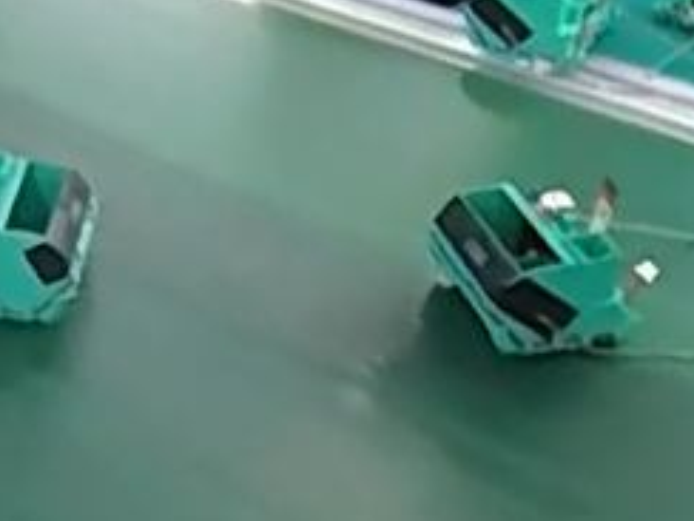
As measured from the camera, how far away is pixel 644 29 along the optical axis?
819 millimetres

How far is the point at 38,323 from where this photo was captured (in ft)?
1.950

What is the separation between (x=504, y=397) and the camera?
1.911 ft

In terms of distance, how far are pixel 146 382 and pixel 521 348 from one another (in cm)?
13.6

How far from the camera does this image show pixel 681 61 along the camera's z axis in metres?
0.785

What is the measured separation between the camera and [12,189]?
0.612 meters

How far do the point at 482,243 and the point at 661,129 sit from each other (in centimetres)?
14.9

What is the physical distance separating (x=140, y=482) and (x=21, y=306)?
0.119 metres

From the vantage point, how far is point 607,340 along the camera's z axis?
0.595 meters

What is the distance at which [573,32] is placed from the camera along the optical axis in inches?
30.48

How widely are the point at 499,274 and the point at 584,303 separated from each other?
1.35 inches

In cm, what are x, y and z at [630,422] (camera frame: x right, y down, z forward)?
(10.3, 5.9, 58.6)

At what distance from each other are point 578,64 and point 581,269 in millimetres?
230

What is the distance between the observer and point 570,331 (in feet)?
1.937

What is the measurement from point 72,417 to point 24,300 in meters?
0.059

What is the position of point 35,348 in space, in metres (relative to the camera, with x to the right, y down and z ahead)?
(-0.117, 0.033, 0.593)

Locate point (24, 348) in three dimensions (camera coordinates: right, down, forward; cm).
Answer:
(-12.1, 3.3, 59.2)

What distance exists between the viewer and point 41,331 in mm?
596
